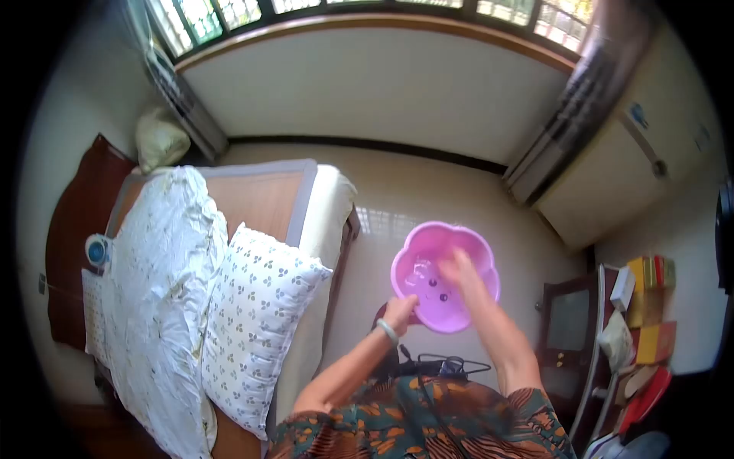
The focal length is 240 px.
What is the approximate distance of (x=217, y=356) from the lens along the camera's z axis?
552mm

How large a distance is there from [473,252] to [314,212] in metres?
0.566

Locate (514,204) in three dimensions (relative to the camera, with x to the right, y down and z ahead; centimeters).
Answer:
(94.8, -21.0, 142.3)

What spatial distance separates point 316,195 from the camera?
0.860 metres

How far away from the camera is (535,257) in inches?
53.21

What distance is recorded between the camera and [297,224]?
823 millimetres

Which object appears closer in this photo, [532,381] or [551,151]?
[532,381]

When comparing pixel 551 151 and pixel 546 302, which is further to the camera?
pixel 546 302

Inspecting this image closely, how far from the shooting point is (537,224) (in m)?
1.323

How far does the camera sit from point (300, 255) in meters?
0.688

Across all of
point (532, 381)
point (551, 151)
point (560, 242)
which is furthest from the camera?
point (560, 242)

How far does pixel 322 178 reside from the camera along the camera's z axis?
891mm

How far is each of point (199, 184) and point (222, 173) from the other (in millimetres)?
162

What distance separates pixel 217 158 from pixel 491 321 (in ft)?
6.956

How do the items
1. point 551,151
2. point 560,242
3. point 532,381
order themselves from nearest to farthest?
1. point 532,381
2. point 551,151
3. point 560,242

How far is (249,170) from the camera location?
0.978 metres

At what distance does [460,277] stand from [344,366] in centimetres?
29.4

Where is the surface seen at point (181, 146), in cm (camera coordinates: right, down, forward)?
(-159.6, -72.0, 130.8)

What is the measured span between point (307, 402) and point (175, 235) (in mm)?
1133

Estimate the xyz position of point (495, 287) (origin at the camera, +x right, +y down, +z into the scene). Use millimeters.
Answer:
(283, 127, 503)

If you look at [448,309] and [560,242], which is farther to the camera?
[560,242]

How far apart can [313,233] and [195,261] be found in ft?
1.939

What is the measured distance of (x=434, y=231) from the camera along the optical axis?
590 millimetres
